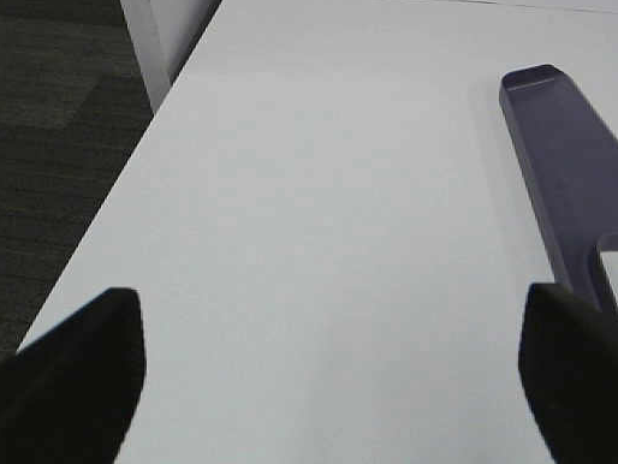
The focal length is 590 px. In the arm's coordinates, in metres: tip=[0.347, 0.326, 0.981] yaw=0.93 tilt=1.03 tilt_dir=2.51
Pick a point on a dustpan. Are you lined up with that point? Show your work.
Dustpan: pixel (586, 185)
Where the gripper would land if it went straight down: below the image
Offset right in the image ≈ 0.208 m
Offset up in the image ≈ 0.238 m
Image right, in the arm's axes = (cos(yaw), sin(yaw)) = (cos(0.93), sin(0.93)) = (0.598, 0.802)
Image up, in the arm's axes = (-sin(yaw), cos(yaw)) = (-0.802, 0.598)
Move = offset right × image right + offset up × image up = 0.208 × (0.598, 0.802) + 0.238 × (-0.802, 0.598) = (-0.066, 0.309) m
Goal = tip + move = (0.347, 0.326) + (-0.066, 0.309) = (0.281, 0.635) m
Distance to move = √((-0.066)² + 0.309²) = 0.316 m
Lined up (within 0.02 m)? 0.316 ≥ 0.02, so no
